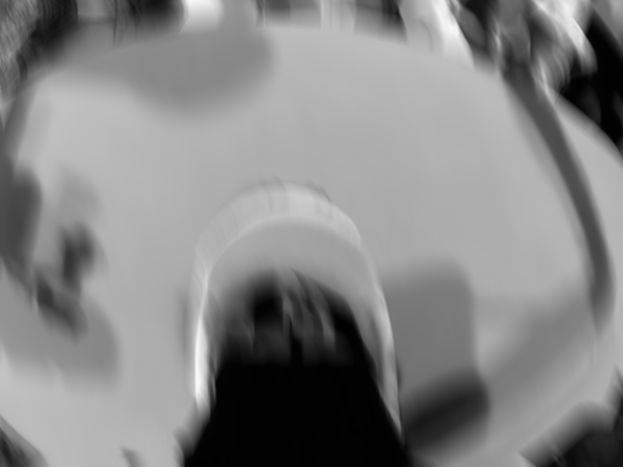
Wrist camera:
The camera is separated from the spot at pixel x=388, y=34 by 221 mm.
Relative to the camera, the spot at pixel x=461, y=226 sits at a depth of 191 mm.
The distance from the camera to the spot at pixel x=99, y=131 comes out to 176 mm.
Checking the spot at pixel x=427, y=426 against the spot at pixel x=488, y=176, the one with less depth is the spot at pixel x=427, y=426.
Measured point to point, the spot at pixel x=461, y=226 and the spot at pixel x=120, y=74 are 363 mm apart.
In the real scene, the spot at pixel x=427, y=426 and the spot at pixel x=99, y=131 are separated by 395 mm, point to point.
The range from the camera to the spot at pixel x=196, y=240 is 172 mm.
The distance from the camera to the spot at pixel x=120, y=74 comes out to 186 mm.
